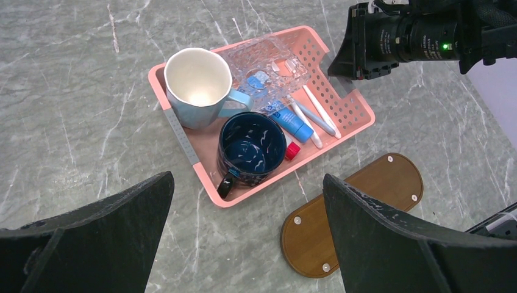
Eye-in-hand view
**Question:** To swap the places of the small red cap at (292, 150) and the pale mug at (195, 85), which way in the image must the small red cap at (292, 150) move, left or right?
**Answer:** left

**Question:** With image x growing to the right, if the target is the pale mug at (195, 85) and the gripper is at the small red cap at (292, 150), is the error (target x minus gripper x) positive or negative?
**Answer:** negative

